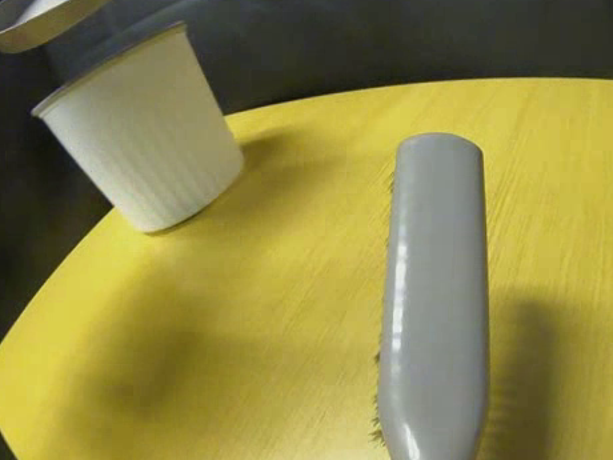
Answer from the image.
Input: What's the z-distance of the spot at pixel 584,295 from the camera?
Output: 17.8 cm
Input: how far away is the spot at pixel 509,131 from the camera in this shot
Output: 33.0 cm
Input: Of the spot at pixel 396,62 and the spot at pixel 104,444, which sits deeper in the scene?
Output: the spot at pixel 396,62
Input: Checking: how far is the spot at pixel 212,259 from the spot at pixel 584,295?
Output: 26.6 cm
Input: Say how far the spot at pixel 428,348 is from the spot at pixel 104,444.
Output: 24.0 cm
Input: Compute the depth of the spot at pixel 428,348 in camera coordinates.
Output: 10.9 cm
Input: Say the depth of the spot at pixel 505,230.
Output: 23.6 cm
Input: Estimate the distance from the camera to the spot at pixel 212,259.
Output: 34.6 cm
